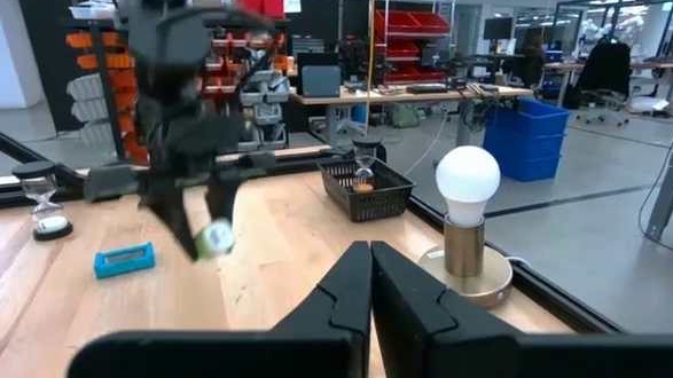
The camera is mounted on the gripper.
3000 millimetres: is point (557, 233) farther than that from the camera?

no

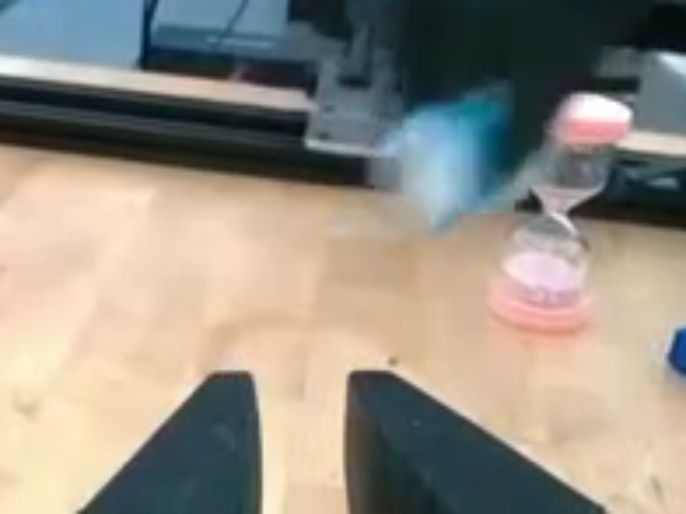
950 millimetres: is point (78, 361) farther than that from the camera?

no

